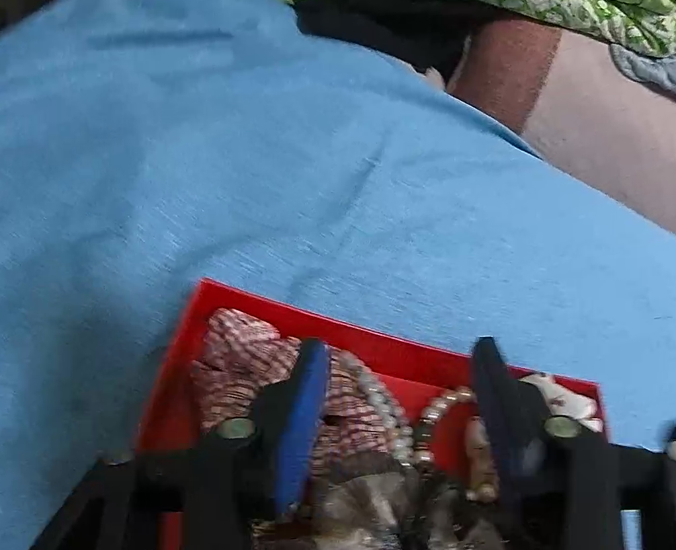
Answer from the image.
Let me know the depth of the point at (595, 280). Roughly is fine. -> 33 cm
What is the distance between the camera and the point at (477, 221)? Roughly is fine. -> 33 cm
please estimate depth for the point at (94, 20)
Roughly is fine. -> 34 cm
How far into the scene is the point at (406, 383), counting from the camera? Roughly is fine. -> 22 cm
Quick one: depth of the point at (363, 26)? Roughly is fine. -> 47 cm
